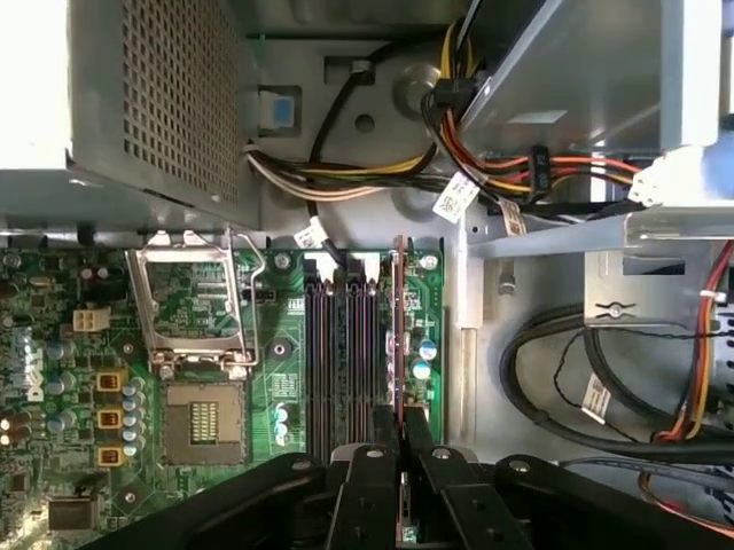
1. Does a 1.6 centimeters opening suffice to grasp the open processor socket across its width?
no
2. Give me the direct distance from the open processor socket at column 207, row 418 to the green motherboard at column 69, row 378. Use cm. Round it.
7 centimeters
